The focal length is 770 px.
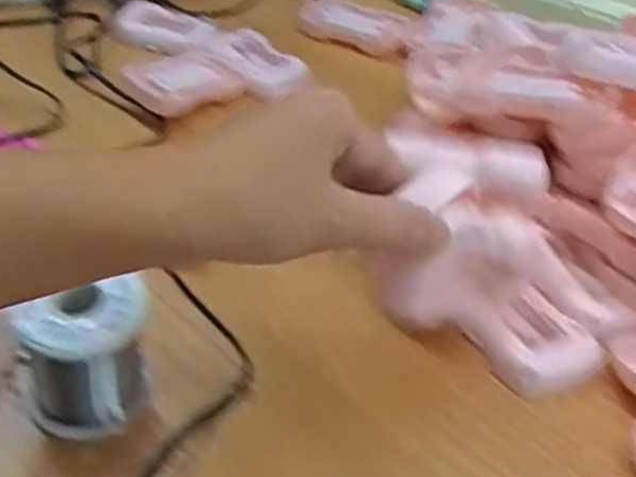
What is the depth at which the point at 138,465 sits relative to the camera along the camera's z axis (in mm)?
345

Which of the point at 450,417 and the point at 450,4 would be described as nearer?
the point at 450,417

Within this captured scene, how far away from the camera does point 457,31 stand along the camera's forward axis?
677 mm

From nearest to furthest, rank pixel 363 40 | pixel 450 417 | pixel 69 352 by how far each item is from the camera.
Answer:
pixel 69 352
pixel 450 417
pixel 363 40

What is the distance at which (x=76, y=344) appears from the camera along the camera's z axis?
32.6cm

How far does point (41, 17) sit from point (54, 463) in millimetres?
459

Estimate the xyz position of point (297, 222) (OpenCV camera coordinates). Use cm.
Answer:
(-0.7, -0.6, 26.6)

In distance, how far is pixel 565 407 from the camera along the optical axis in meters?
0.401

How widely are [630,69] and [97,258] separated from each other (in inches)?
13.77

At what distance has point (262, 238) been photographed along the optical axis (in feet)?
0.868

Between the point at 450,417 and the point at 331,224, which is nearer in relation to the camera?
the point at 331,224

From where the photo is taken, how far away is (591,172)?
478 mm

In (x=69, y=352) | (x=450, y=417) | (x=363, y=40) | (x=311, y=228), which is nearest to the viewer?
(x=311, y=228)

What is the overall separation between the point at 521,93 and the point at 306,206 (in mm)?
253

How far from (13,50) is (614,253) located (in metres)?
0.506

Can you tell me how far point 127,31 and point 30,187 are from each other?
415 mm

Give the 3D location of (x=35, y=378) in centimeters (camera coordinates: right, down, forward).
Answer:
(-14.5, 7.2, 38.7)

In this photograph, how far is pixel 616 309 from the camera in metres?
0.443

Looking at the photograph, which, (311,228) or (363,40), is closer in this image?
(311,228)

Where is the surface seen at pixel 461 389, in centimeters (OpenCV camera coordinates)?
(6.9, 7.3, 40.4)

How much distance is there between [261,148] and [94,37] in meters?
0.406

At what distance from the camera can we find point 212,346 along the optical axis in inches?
15.57

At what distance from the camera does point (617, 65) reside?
466 mm
